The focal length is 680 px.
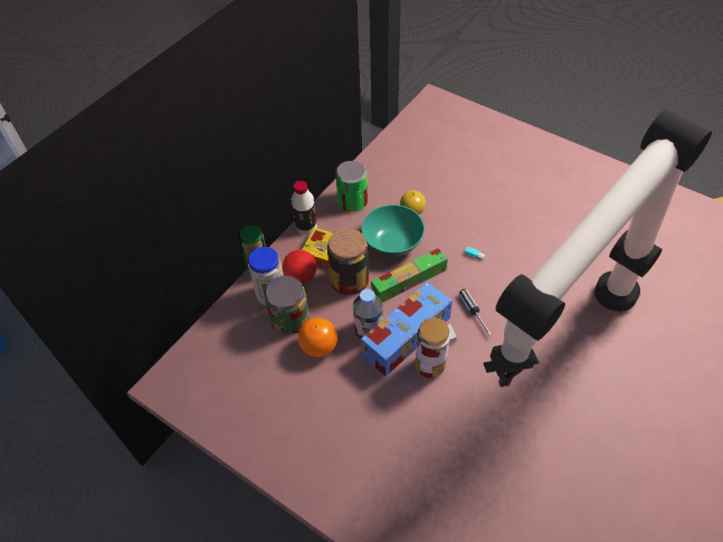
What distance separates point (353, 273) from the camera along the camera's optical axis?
145.8cm

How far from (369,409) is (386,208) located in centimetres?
50.2

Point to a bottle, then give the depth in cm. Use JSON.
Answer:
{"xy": [367, 312], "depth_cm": 137.9}

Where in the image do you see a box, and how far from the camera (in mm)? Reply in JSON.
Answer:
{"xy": [403, 329], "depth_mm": 1386}

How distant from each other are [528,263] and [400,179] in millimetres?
397

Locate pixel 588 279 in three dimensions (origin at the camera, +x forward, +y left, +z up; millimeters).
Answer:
(1535, -514, -21)

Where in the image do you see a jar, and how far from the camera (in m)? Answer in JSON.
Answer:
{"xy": [431, 346], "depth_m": 1.296}

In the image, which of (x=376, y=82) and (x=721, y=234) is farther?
(x=376, y=82)

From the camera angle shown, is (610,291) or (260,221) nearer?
(610,291)

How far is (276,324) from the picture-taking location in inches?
56.78

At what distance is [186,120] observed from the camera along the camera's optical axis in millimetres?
1555

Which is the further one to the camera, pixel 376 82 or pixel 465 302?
pixel 376 82

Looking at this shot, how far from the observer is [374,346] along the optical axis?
1.363m

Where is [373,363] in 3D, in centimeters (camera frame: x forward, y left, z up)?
(140.6, -2.6, -19.3)

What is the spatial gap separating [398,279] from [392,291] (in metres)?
0.028

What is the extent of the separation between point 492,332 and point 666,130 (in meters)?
0.575

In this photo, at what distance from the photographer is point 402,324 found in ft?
4.570

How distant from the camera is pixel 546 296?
3.233ft

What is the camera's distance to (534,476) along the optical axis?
1.266 meters

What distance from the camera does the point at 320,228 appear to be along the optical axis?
1.648 metres
